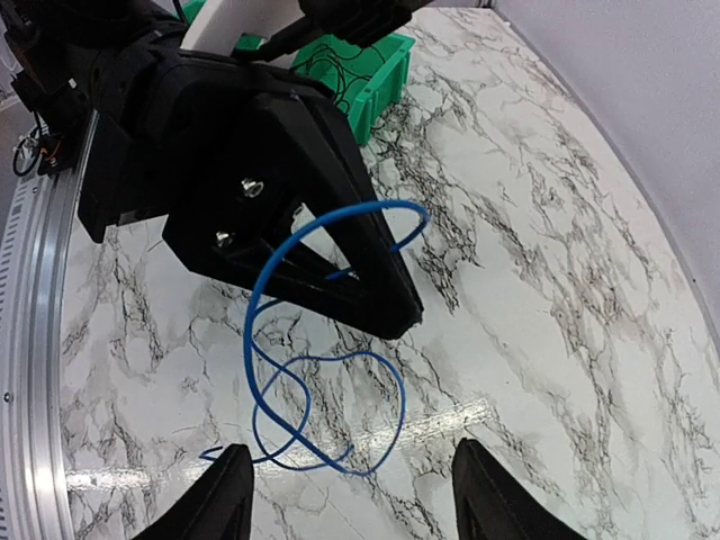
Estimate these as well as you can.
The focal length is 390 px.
Could you work out the distance between the spot at pixel 648,296 and the spot at pixel 323,151? Use centimeters.
41.4 cm
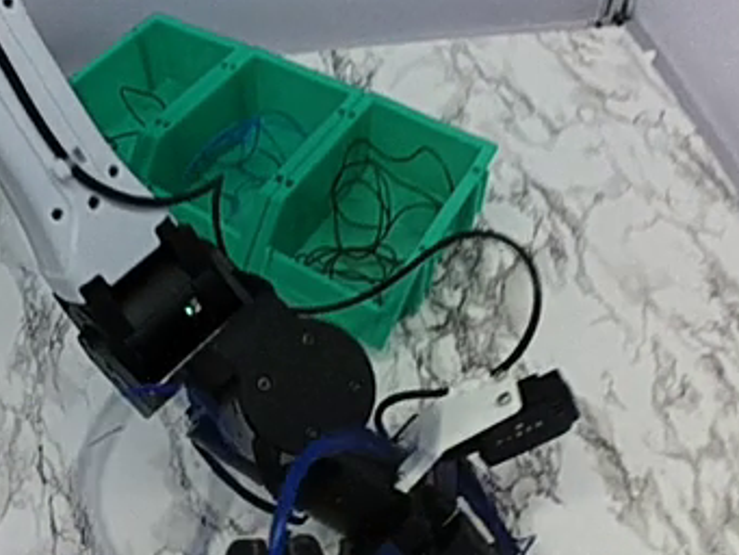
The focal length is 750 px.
Could you work out the distance between the spot at pixel 469,81 and the spot at pixel 230,326? Use centimeters.
52.8 cm
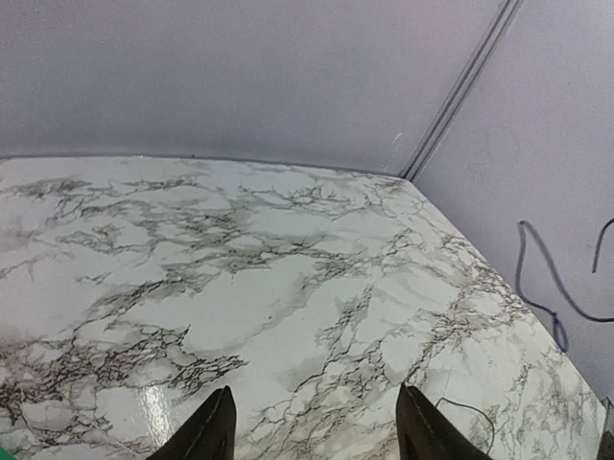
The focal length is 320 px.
Could you work out the distance between the spot at pixel 391,37 and the spot at pixel 448,132? Use centimeters.
31.1 cm
